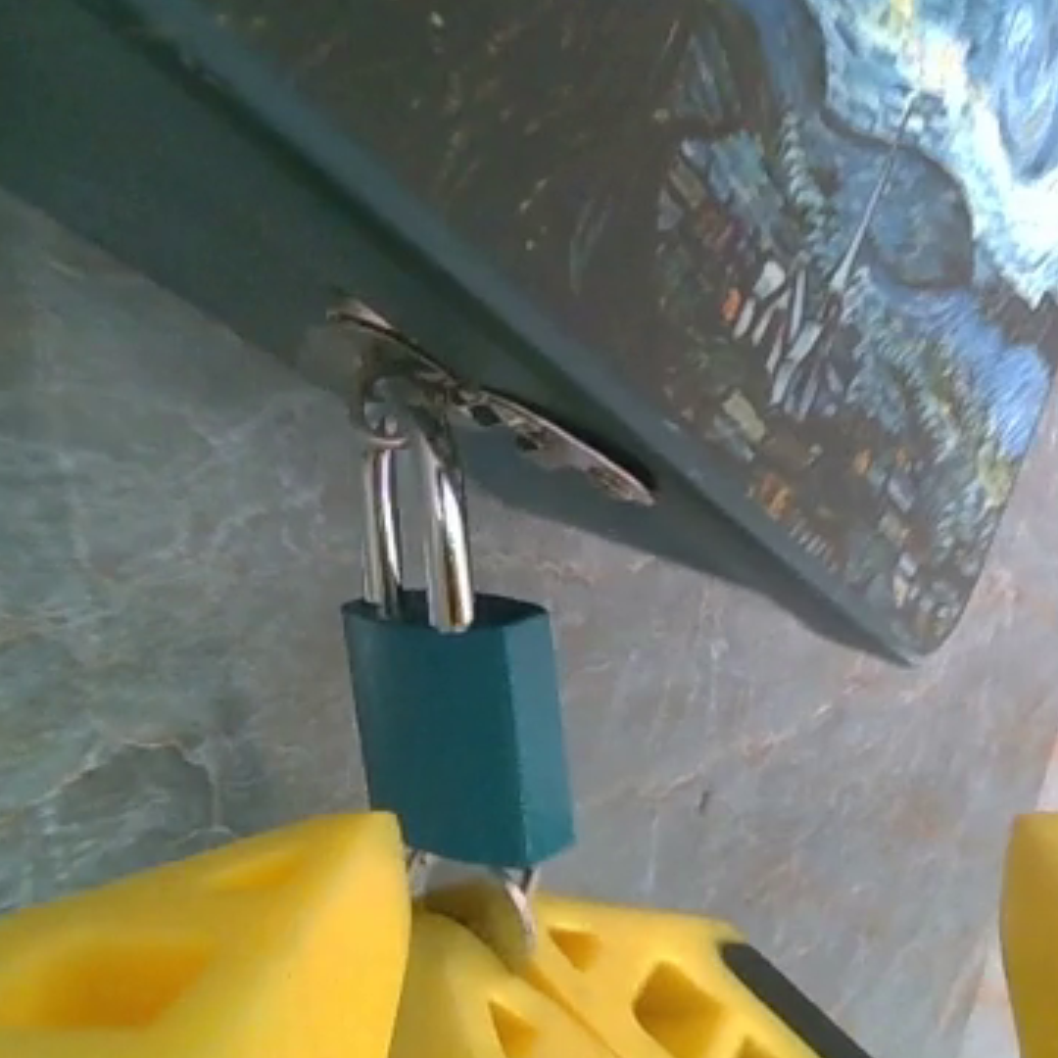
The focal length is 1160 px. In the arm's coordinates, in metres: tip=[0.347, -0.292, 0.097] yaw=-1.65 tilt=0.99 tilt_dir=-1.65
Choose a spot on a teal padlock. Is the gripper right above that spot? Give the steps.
Teal padlock: pixel (459, 718)
Going straight down, the gripper lands at: (453, 744)
Offset right in the image ~ 0.002 m
Offset up in the image ~ 0.002 m
Image right, in the arm's axes = (cos(yaw), sin(yaw)) = (cos(-1.65), sin(-1.65)) = (-0.079, -0.997)
Image up, in the arm's axes = (-sin(yaw), cos(yaw)) = (0.997, -0.079)
Move = offset right * image right + offset up * image up = 0.002 * (-0.079, -0.997) + 0.002 * (0.997, -0.079) = (0.002, -0.002) m
Target = tip + move = (0.347, -0.292) + (0.002, -0.002) = (0.349, -0.294) m
Distance to move = sqrt(0.002**2 + (-0.002)**2) = 0.003 m
Lined up (within 0.02 m)? 0.003 < 0.02, so yes
